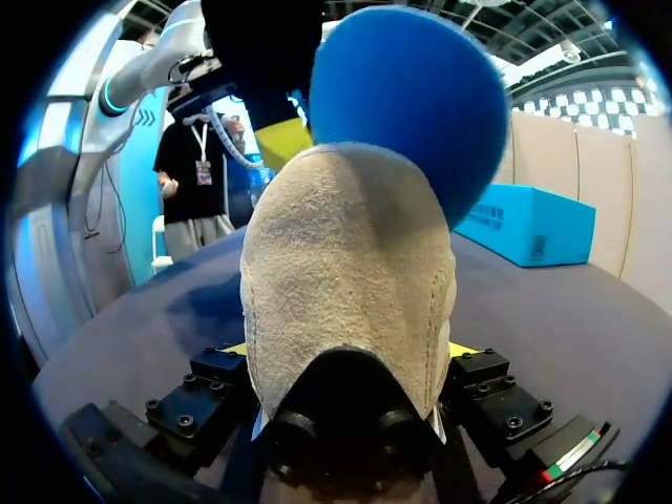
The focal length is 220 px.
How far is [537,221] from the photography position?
27.4 centimetres

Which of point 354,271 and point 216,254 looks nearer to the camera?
point 354,271

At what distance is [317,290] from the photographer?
0.173 feet

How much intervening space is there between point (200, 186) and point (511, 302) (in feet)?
4.015

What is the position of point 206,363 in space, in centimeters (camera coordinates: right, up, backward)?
(-5.5, -4.0, -6.4)

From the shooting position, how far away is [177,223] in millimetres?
812

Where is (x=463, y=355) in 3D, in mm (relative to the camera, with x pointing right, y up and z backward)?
(47, -40, -77)

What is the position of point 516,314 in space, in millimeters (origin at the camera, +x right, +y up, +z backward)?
(175, -59, -180)

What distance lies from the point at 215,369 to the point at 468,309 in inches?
8.68

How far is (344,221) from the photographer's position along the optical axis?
52 millimetres

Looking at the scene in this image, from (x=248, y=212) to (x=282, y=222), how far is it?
2.177 metres

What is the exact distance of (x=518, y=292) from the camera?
22.4 cm

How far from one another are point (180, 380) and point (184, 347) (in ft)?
0.135

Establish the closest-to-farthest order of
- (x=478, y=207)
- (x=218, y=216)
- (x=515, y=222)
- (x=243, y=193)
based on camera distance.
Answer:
(x=515, y=222) < (x=478, y=207) < (x=218, y=216) < (x=243, y=193)

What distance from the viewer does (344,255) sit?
0.172 ft

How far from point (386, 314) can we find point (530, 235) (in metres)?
0.382

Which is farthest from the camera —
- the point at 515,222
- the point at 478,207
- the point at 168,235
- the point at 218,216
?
the point at 218,216

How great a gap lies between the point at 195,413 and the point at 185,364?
0.117 meters

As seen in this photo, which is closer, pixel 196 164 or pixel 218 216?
pixel 196 164

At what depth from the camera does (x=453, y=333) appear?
168 millimetres

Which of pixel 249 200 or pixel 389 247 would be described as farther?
pixel 249 200

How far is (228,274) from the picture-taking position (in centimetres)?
28.9

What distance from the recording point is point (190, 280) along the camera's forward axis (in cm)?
26.2
